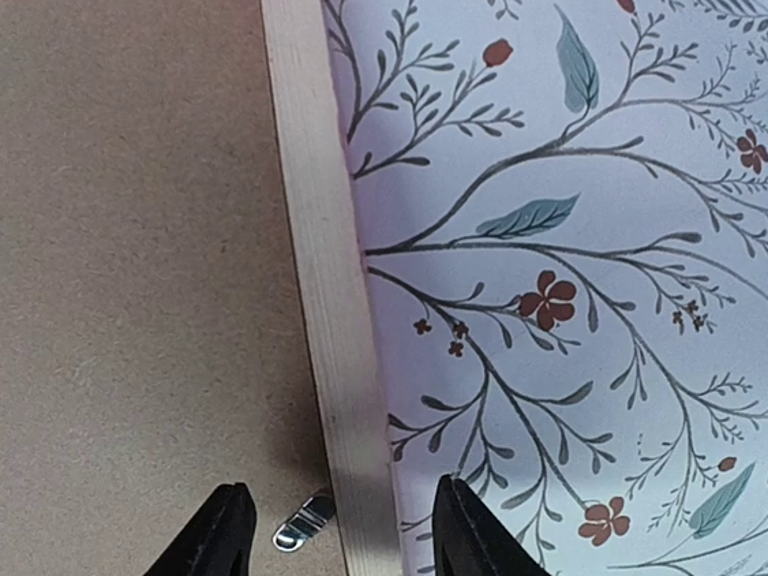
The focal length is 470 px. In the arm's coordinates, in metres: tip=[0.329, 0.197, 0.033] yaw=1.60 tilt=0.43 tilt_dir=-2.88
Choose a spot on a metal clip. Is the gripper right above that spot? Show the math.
Metal clip: at (314, 515)
Spot straight below the gripper: (345, 480)
Gap right in the picture ≈ -0.008 m
Gap up in the picture ≈ -0.014 m
Picture right, in the arm's axes = (cos(yaw), sin(yaw)) = (cos(1.60), sin(1.60)) = (-0.029, 1.000)
Picture up, in the arm's axes = (-sin(yaw), cos(yaw)) = (-1.000, -0.029)
Move = gap right · picture right + gap up · picture up = -0.008 · (-0.029, 1.000) + (-0.014) · (-1.000, -0.029) = (0.014, -0.008) m
Goal = tip + move = (0.329, 0.197) + (0.014, -0.008) = (0.343, 0.189) m
Length of the move = √(0.014² + (-0.008)²) = 0.016 m
Lined up (within 0.02 m)? 0.016 < 0.02, so yes
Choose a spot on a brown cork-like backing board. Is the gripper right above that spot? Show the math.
Brown cork-like backing board: at (102, 363)
Spot straight below the gripper: (345, 480)
Gap right in the picture ≈ -0.066 m
Gap up in the picture ≈ 0.027 m
Picture right, in the arm's axes = (cos(yaw), sin(yaw)) = (cos(1.60), sin(1.60)) = (-0.029, 1.000)
Picture up, in the arm's axes = (-sin(yaw), cos(yaw)) = (-1.000, -0.029)
Move = gap right · picture right + gap up · picture up = -0.066 · (-0.029, 1.000) + 0.027 · (-1.000, -0.029) = (-0.025, -0.067) m
Goal = tip + move = (0.329, 0.197) + (-0.025, -0.067) = (0.304, 0.130) m
Length of the move = √((-0.025)² + (-0.067)²) = 0.072 m
Lined up (within 0.02 m)? 0.072 ≥ 0.02, so no
